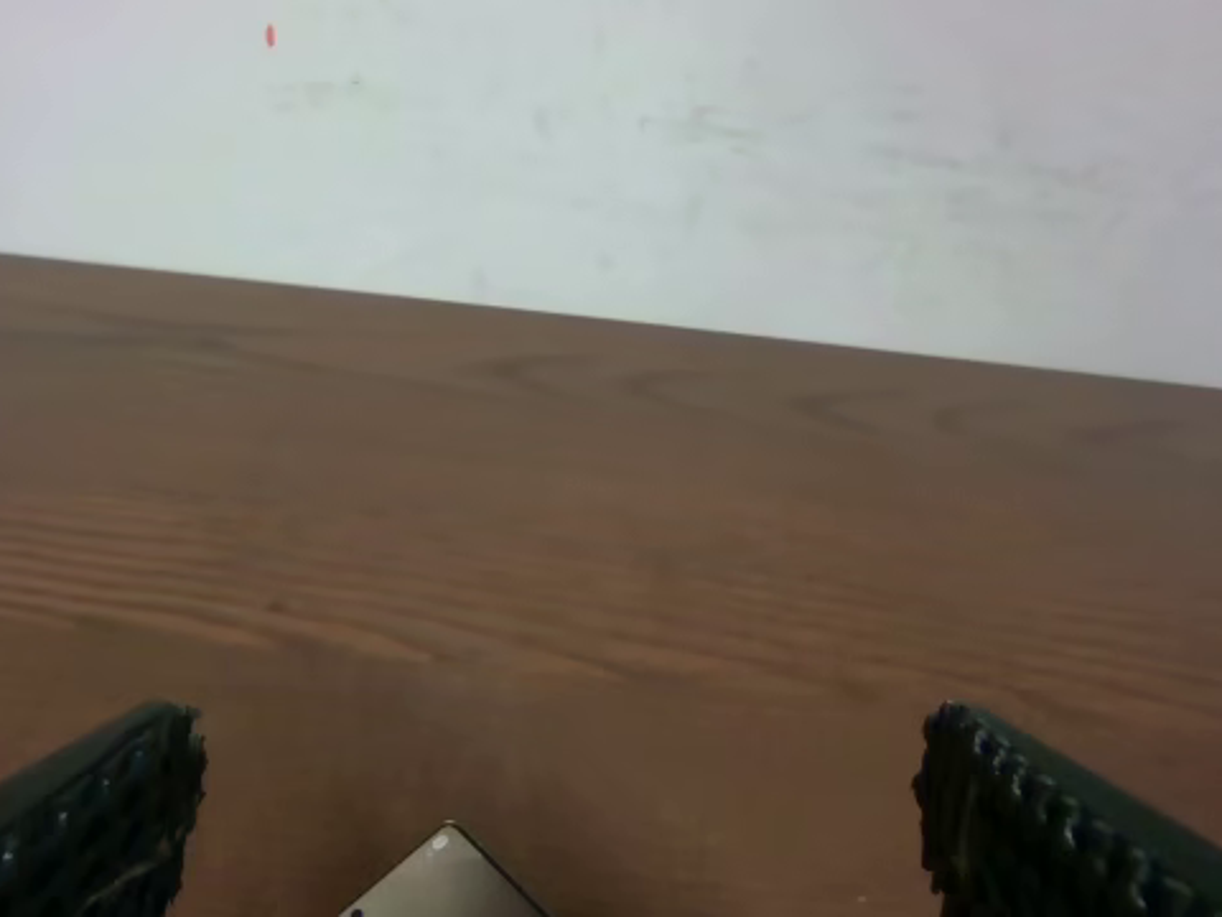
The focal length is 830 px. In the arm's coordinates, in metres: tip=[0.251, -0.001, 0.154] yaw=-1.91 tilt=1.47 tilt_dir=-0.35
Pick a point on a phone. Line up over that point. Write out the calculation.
Phone: pixel (446, 882)
Where the gripper would land: below the image
Gap right in the image ≈ -0.017 m
Gap up in the image ≈ 0.075 m
Image right, in the arm's axes = (cos(yaw), sin(yaw)) = (cos(-1.91), sin(-1.91)) = (-0.333, -0.943)
Image up, in the arm's axes = (-sin(yaw), cos(yaw)) = (0.943, -0.333)
Move = gap right × image right + gap up × image up = -0.017 × (-0.333, -0.943) + 0.075 × (0.943, -0.333) = (0.076, -0.009) m
Target = tip + move = (0.251, -0.001) + (0.076, -0.009) = (0.327, -0.010) m
Distance to move = √(0.076² + (-0.009)²) = 0.077 m
Lined up before the move (within 0.02 m)? 0.077 ≥ 0.02, so no
